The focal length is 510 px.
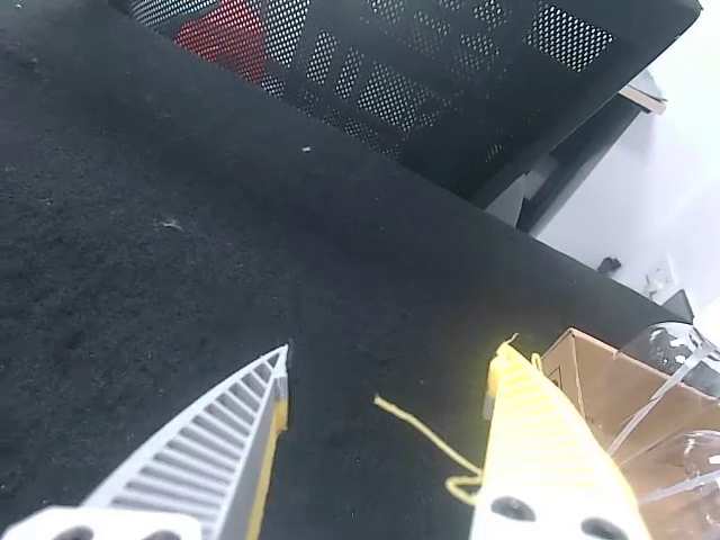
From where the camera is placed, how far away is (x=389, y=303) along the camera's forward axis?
0.34m

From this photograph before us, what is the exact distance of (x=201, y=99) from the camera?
425 mm

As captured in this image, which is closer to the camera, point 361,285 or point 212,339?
point 212,339

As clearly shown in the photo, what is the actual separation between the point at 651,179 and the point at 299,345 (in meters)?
1.73

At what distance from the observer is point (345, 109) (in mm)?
552

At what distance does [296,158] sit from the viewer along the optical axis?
41.7 centimetres

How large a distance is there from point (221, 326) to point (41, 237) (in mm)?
104

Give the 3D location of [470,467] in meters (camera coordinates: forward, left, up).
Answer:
(0.270, -0.065, -0.107)

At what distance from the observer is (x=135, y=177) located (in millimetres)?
327

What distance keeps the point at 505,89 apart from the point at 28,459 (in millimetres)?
457

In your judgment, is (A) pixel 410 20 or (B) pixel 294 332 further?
(A) pixel 410 20

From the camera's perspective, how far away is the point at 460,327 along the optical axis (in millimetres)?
345

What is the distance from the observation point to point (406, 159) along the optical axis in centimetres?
55.7

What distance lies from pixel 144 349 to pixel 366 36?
384 mm

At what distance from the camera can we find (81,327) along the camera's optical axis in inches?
9.53

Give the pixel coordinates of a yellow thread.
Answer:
[419,430]

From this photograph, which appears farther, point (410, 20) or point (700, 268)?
point (700, 268)

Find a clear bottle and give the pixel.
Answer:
[675,353]

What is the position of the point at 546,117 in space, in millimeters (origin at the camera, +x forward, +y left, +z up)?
(475, -185, 135)
